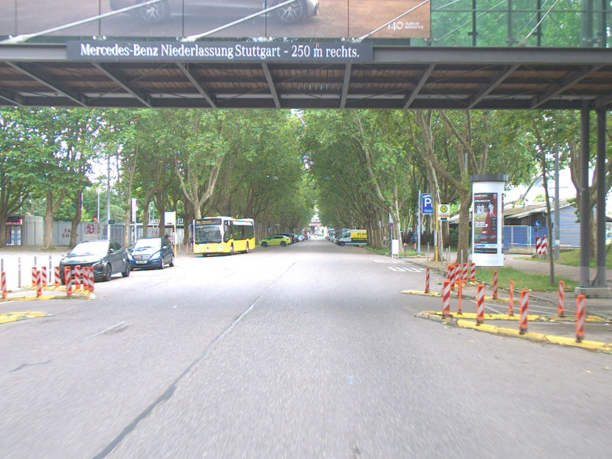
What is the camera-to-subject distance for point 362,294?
18830 mm

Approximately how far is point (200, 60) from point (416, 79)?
17.3 feet

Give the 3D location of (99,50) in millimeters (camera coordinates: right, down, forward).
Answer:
(-4028, -3348, 13972)

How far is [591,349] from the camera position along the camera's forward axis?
1002 centimetres

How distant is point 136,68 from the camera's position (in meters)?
15.3

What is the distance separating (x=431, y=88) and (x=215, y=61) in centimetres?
597

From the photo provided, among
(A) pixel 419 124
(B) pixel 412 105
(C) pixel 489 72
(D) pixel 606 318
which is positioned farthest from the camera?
(A) pixel 419 124

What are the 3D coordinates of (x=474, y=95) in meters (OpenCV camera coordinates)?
(4.37, -3.30, 18.12)

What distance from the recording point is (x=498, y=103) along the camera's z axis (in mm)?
18889

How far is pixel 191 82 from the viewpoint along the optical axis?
16545 mm

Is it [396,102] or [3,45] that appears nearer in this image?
[3,45]

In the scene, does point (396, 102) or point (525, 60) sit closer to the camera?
point (525, 60)

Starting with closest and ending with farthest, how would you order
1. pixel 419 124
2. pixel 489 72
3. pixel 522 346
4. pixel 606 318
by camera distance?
pixel 522 346, pixel 606 318, pixel 489 72, pixel 419 124

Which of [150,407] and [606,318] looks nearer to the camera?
[150,407]

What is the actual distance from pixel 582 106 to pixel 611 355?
11031 millimetres

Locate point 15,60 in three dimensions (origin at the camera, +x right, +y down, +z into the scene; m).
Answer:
(-5.69, -3.17, 14.06)

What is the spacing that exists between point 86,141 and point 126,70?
48.9 m

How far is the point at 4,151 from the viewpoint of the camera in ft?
200

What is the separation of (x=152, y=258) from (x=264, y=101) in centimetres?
1849

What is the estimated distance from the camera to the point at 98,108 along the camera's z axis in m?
19.1

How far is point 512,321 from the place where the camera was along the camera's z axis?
13363 mm

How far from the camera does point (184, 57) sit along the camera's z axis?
13.9 m

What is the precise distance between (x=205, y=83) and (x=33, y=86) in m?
4.48
